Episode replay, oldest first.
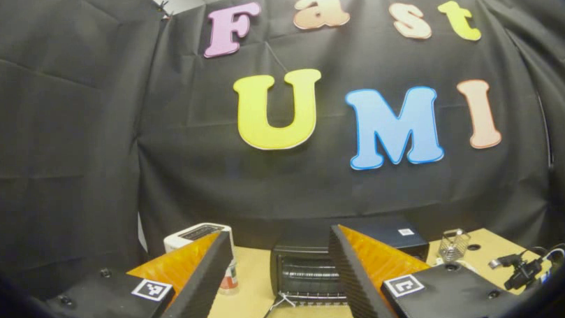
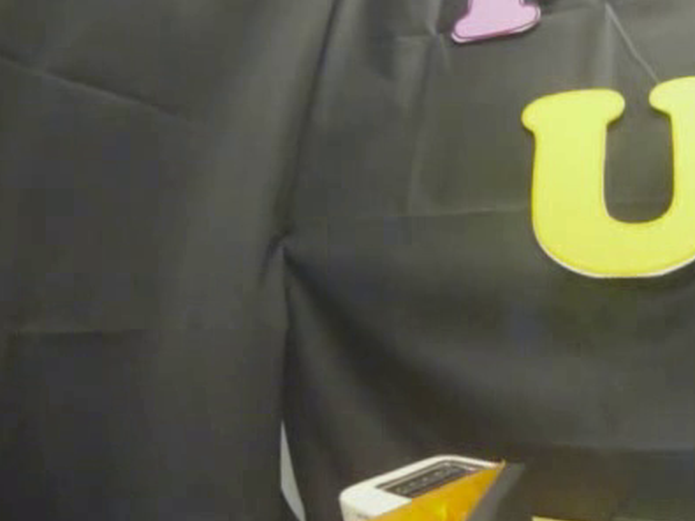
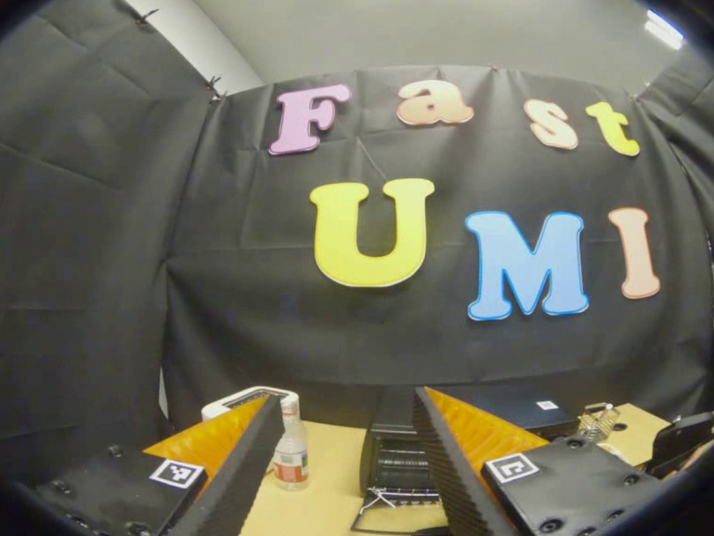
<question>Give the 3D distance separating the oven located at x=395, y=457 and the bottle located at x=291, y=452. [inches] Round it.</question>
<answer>Looks like 7in.</answer>
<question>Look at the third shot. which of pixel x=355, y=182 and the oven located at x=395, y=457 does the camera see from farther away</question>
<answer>Farther: pixel x=355, y=182</answer>
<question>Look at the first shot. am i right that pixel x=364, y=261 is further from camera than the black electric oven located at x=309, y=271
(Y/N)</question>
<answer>N</answer>
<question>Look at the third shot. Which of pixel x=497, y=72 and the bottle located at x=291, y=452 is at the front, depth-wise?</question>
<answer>Should be the bottle located at x=291, y=452.</answer>
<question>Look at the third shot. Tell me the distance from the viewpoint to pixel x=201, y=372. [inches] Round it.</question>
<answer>The depth is 32in.</answer>
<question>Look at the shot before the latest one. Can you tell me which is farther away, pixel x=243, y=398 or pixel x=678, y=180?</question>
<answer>I'd go with pixel x=243, y=398.</answer>
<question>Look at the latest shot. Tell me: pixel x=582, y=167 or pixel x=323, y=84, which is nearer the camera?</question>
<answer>Should be pixel x=582, y=167.</answer>
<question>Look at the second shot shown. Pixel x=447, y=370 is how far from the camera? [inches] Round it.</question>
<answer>About 36in.</answer>
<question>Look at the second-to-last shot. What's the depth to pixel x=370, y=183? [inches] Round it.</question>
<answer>42in from the camera.</answer>
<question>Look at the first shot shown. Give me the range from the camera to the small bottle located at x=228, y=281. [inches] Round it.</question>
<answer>Estimated at 19in.</answer>
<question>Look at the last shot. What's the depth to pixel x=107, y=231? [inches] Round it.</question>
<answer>Close to 24in.</answer>
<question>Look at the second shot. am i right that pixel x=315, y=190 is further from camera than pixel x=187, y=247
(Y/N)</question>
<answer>Y</answer>
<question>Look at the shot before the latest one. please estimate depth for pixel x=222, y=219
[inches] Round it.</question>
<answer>Maybe 40in.</answer>
